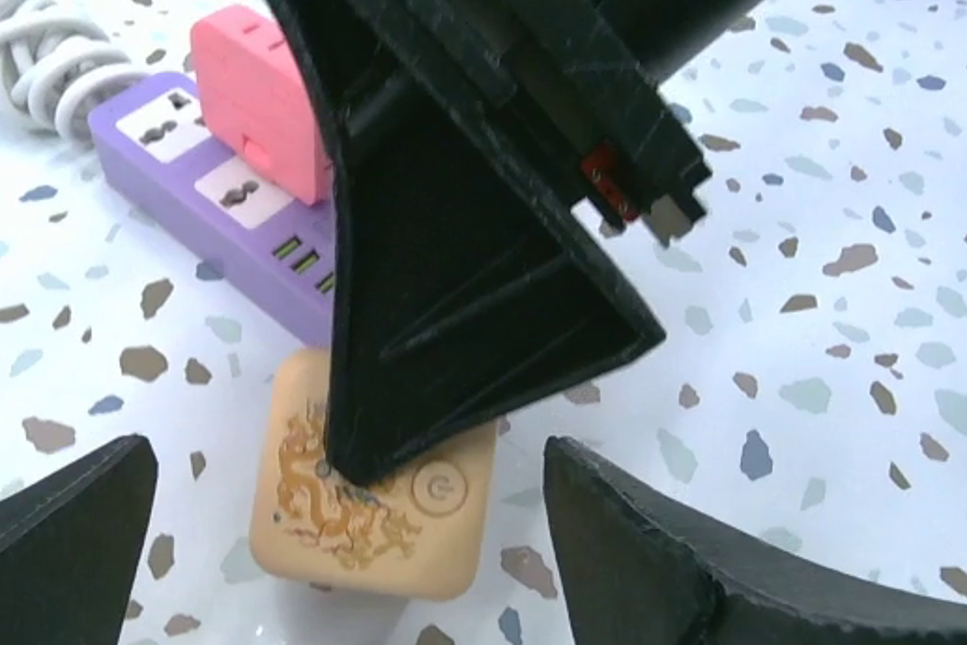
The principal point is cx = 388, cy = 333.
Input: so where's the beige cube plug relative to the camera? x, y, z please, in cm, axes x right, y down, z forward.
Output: (0.3, 4.8, 17.0)
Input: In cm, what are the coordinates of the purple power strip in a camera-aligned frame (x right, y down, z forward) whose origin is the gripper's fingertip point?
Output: (-3.4, -5.7, 11.7)
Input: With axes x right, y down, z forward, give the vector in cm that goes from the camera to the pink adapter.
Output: (-4.6, -7.7, 25.4)
